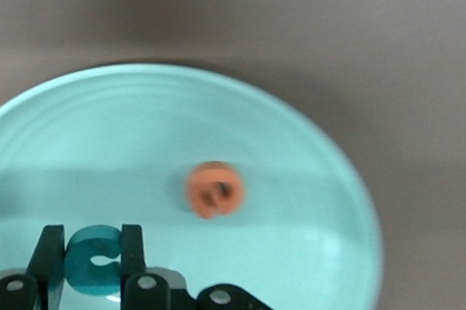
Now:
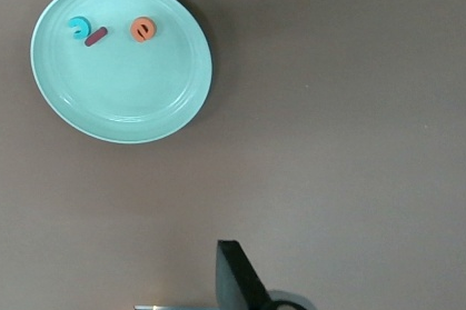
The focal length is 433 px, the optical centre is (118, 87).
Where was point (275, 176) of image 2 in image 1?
out of view
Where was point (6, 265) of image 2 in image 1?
out of view
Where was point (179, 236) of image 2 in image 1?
out of view
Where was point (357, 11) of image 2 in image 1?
out of view
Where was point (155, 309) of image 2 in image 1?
out of view
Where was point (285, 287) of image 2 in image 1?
out of view
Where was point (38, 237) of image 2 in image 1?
out of view
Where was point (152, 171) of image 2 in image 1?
out of view
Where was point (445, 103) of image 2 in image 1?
out of view
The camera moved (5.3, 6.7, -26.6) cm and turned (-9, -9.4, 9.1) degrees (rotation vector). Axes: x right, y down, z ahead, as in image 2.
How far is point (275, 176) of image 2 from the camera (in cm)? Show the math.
In image 1: out of view, so can't triangulate
Depth: about 52.7 cm
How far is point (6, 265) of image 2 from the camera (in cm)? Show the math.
In image 1: out of view, so can't triangulate
Depth: about 72.1 cm
